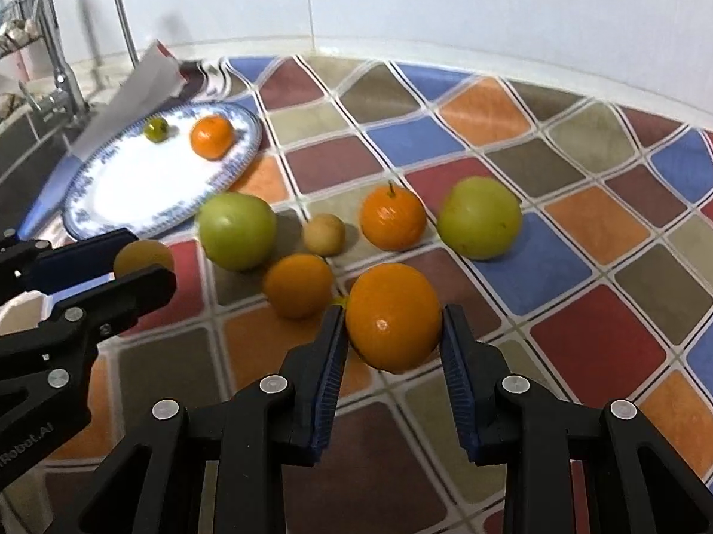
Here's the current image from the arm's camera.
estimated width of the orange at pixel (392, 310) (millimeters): 29
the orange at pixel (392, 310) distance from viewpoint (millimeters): 104
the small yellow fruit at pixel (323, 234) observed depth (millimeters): 219
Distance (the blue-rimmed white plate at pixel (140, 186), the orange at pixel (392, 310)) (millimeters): 301
